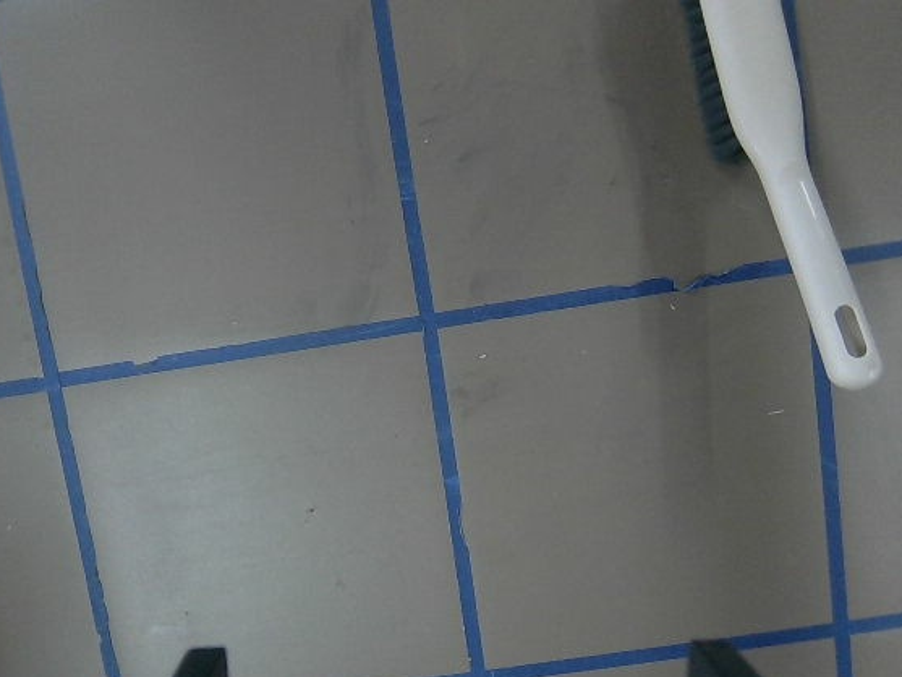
<question>fingertips to the handle at (842, 332) under 28 inches?
[A] No
[B] Yes</question>
<answer>B</answer>
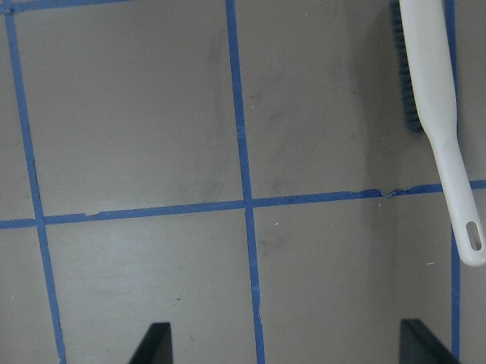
<question>fingertips to the handle at (472, 245) under 30 inches?
[A] Yes
[B] No</question>
<answer>A</answer>
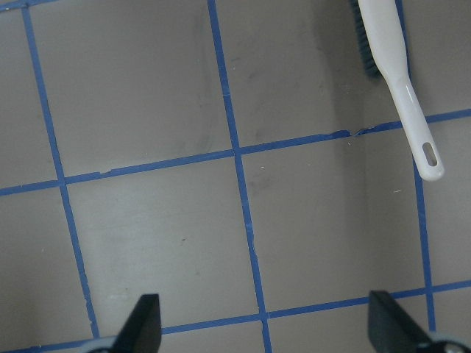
<question>fingertips to the handle at (425, 154) under 5.4 inches?
[A] No
[B] Yes</question>
<answer>A</answer>
